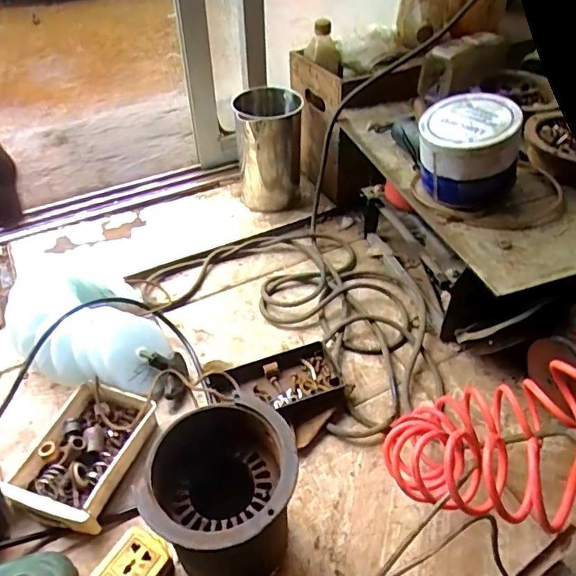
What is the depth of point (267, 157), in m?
0.93
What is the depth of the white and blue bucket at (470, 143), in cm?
67.2
